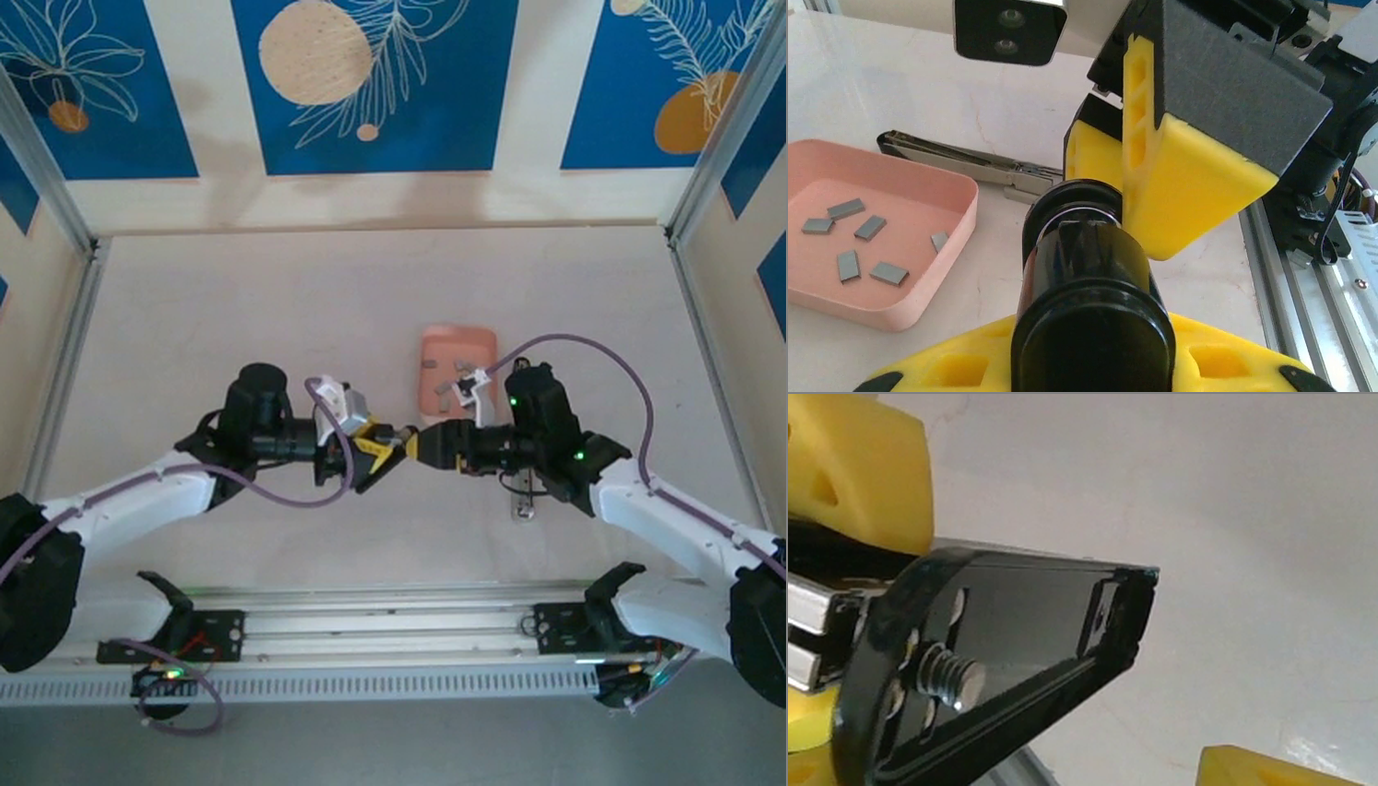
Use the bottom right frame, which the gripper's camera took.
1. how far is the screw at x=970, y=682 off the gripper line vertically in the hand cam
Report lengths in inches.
0.8in up.
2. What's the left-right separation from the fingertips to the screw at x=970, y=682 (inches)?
0.3in to the left.
